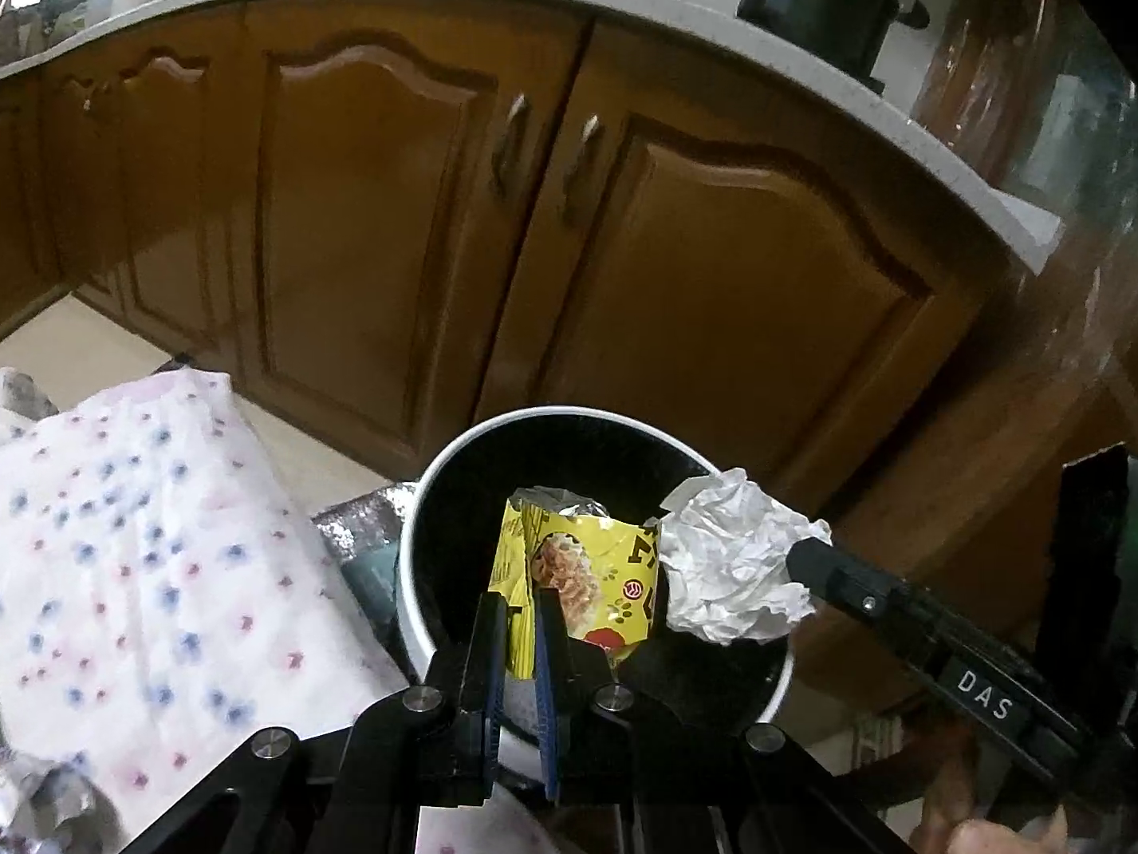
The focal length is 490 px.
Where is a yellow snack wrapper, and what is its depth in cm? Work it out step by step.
Position in the image: (600, 562)
Opposite edges: (490, 582), (652, 615)
Size in pixels = √((652 − 490)² + (615 − 582)²) = 165 px
Actual size ≈ 4.6 cm
Depth = focal length × actual size ÷ size in pixels = 490 × 4.6 ÷ 165 = 13.7 cm
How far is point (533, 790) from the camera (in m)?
0.17
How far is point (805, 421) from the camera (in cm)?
46.8
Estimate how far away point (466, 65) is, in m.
0.34
